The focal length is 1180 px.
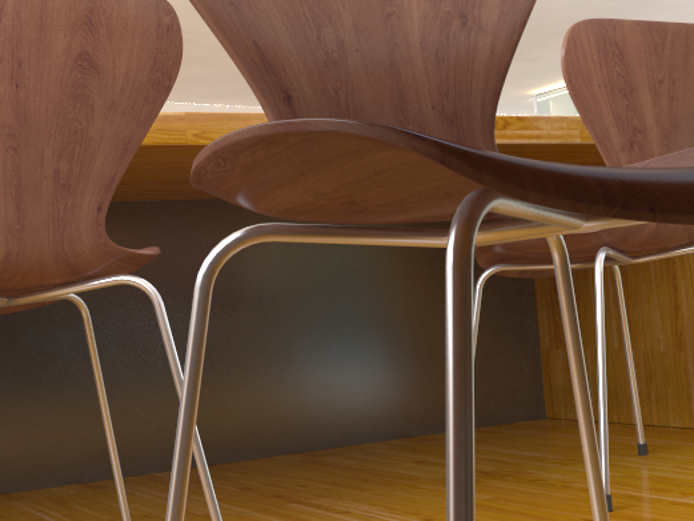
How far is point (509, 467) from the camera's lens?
6.98 feet

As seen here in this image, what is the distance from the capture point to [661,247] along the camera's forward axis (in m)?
1.84

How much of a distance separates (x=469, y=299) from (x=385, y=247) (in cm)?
219

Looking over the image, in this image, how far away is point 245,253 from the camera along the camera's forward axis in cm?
253

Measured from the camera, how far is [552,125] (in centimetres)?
203

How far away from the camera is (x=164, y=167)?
1.92 meters

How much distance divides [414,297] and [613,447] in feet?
2.05

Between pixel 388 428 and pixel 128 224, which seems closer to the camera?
pixel 128 224

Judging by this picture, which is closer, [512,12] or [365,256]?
[512,12]

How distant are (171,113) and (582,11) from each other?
770 cm

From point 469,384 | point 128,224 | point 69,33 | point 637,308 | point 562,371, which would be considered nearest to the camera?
point 469,384

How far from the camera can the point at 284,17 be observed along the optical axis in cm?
82

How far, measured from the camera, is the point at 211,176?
2.22ft

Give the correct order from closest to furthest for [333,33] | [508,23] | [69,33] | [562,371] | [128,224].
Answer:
[333,33] → [508,23] → [69,33] → [128,224] → [562,371]

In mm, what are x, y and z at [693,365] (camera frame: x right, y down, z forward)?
(714, 217, 2468)

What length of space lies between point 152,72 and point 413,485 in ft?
3.03

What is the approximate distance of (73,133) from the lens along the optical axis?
4.35 ft

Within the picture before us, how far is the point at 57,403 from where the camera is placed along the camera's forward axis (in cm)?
231

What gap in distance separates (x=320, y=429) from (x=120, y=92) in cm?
137

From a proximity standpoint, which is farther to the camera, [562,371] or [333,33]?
[562,371]

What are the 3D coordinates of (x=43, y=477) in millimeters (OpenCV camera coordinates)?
(-591, 422, 2283)

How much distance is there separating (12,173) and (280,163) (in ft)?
2.52

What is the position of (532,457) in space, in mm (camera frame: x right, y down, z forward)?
(345, 368, 2227)
